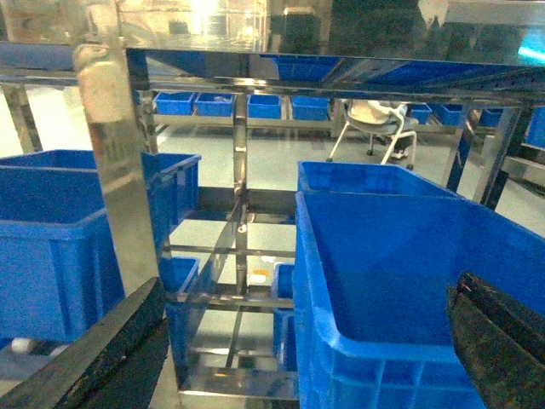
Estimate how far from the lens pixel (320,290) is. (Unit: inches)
11.8
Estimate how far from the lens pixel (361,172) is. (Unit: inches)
42.7
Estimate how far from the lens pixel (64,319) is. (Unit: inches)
17.3
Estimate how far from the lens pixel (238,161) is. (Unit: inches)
41.3
